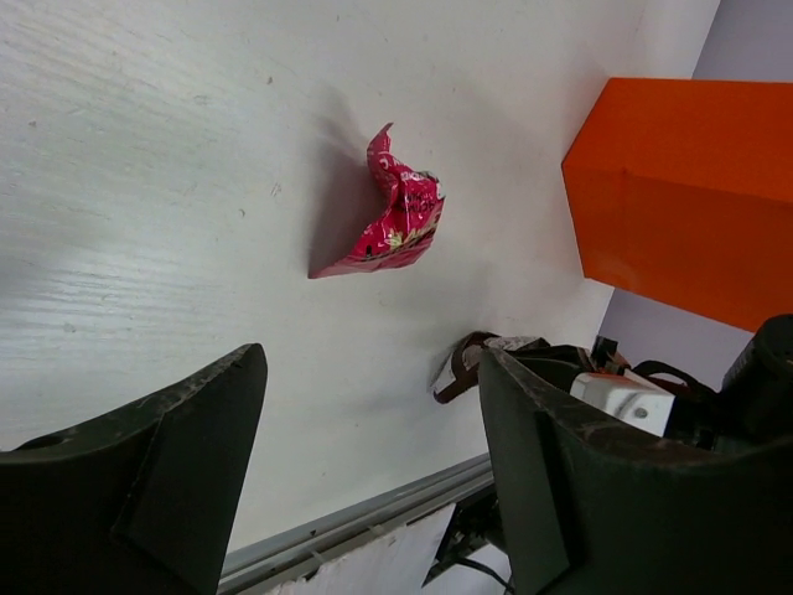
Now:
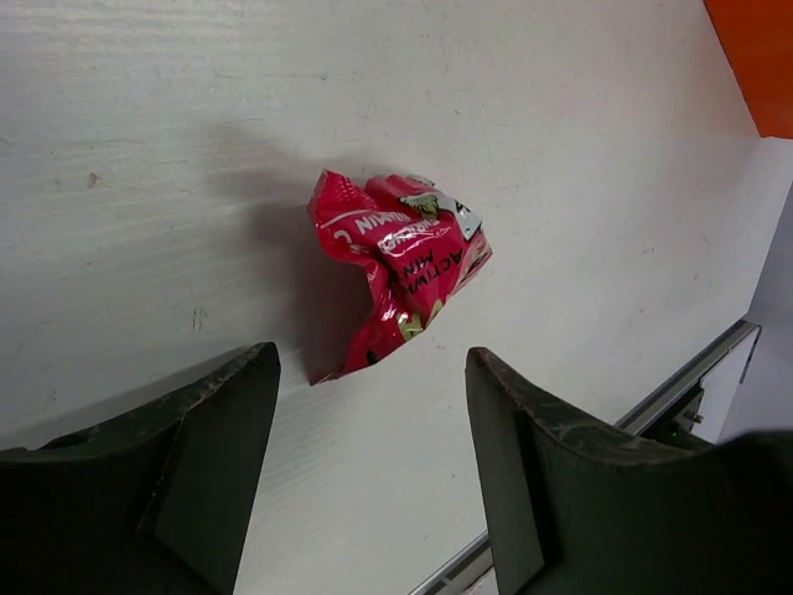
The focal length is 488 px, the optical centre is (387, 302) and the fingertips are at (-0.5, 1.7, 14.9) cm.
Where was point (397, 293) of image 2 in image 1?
[397, 211]
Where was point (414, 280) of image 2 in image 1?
[409, 206]
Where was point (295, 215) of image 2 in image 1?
[342, 159]
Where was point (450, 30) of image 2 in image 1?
[440, 106]
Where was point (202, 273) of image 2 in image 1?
[289, 163]
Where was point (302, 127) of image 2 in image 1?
[363, 114]
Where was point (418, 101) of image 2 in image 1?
[415, 133]
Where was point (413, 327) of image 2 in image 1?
[396, 240]
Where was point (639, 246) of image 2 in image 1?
[505, 312]
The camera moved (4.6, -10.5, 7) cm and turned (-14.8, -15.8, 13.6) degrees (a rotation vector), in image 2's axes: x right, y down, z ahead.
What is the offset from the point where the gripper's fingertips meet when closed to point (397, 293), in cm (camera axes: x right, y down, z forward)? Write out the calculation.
Same point in image 1: (397, 211)
Lens distortion: small
Without the rotation = (397, 211) rotated by (14.8, 15.8, -13.6) degrees = (501, 47)
Disparity in y = 47 - 293 = -246 px
Pixels from centre = 47 - 302 = -255 px
Depth = (focal length · move down - pixels from centre · move ahead) / disparity = (488 · (-10.5) - (-255) · 7) / (-246) = (-5124 - (-1785)) / (-246) = -3339 / (-246) = 13.6 cm
Right of the camera = (x - centre x) · depth / focal length = (397 - 387) · 13.6 / 488 = 0.3 cm
Down from the camera = (y - centre y) · depth / focal length = (293 - 302) · 13.6 / 488 = -0.3 cm
Offset = (right, down, depth) - fingertips = (0.3, -0.3, 13.6) - (-0.5, 1.7, 14.9) = (0.8, -2.0, -1.3) cm
Is that point where the fingertips would close? no
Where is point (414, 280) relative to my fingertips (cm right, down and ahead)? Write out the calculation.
Same point in image 1: (409, 206)
Lens distortion: small
Without the rotation = (409, 206) rotated by (14.8, 15.8, -13.6) degrees = (514, 36)
Disparity in y = 36 - 280 = -244 px
Pixels from centre = 36 - 302 = -266 px
Depth = (focal length · move down - pixels from centre · move ahead) / disparity = (488 · (-10.5) - (-266) · 7) / (-244) = (-5124 - (-1862)) / (-244) = -3262 / (-244) = 13.4 cm
Right of the camera = (x - centre x) · depth / focal length = (414 - 387) · 13.4 / 488 = 0.7 cm
Down from the camera = (y - centre y) · depth / focal length = (280 - 302) · 13.4 / 488 = -0.6 cm
Offset = (right, down, depth) - fingertips = (0.7, -0.6, 13.4) - (-0.5, 1.7, 14.9) = (1.2, -2.3, -1.5) cm
Is that point where the fingertips would close? no
